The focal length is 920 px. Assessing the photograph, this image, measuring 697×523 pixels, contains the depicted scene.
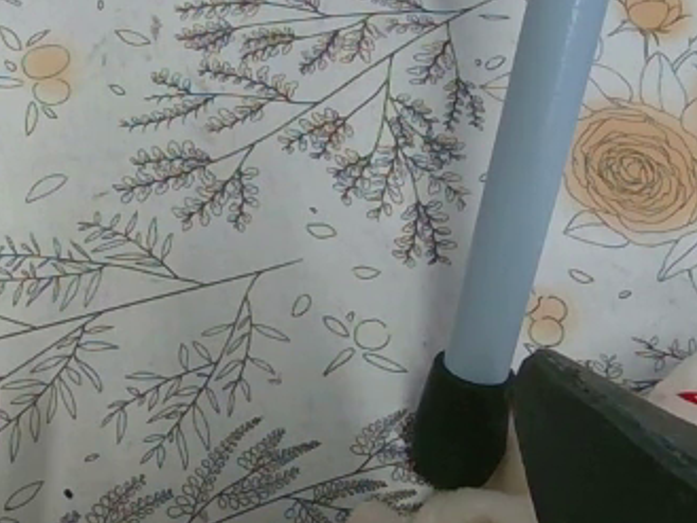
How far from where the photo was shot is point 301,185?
23.0cm

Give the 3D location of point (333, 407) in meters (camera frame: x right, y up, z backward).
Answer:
(-0.004, -0.033, -0.206)

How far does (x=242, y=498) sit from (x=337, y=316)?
4.8 cm

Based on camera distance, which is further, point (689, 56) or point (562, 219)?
point (689, 56)

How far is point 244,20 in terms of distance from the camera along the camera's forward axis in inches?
9.88

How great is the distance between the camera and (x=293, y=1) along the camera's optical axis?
25.6cm

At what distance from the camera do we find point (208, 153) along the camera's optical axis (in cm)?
23.1

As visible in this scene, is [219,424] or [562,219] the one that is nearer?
[219,424]

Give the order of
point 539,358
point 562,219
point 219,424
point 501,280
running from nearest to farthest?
point 539,358 < point 501,280 < point 219,424 < point 562,219

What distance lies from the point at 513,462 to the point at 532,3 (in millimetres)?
89

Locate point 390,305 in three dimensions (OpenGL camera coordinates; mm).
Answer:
(9, -10, -219)

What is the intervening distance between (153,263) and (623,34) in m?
0.146

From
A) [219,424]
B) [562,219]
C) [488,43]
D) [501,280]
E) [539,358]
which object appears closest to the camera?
[539,358]

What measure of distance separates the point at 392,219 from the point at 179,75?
6.9 centimetres

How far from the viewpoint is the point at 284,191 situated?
0.229 metres

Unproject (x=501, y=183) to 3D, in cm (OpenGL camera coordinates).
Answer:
(2.7, 1.4, -17.2)

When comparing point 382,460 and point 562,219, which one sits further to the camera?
point 562,219

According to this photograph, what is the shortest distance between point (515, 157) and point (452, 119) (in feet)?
0.254

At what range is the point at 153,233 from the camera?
220 mm

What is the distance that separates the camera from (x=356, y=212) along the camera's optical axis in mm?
229

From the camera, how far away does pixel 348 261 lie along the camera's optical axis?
222 millimetres

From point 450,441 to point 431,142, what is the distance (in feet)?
0.274

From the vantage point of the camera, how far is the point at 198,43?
0.246 meters
